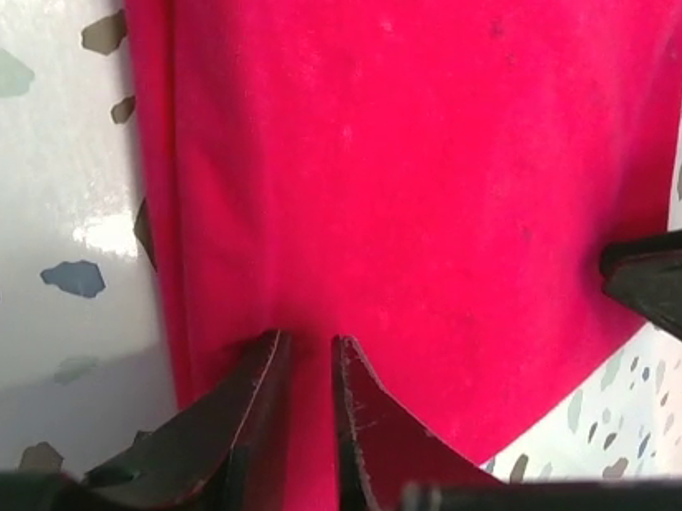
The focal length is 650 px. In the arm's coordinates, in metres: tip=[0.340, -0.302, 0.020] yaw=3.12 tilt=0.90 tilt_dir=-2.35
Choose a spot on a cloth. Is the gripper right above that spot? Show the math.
Cloth: pixel (409, 48)
Going straight down, the gripper lands at: (295, 340)
Offset right in the image ≈ 0.036 m
Offset up in the image ≈ 0.068 m
Image right, in the arm's axes = (cos(yaw), sin(yaw)) = (cos(3.12), sin(3.12)) = (-1.000, 0.022)
Image up, in the arm's axes = (-sin(yaw), cos(yaw)) = (-0.022, -1.000)
Move = offset right × image right + offset up × image up = 0.036 × (-1.000, 0.022) + 0.068 × (-0.022, -1.000) = (-0.037, -0.067) m
Target = tip + move = (0.340, -0.302) + (-0.037, -0.067) = (0.303, -0.369) m
Distance to move = √((-0.037)² + (-0.067)²) = 0.077 m
Lined up (within 0.02 m)? 0.077 ≥ 0.02, so no
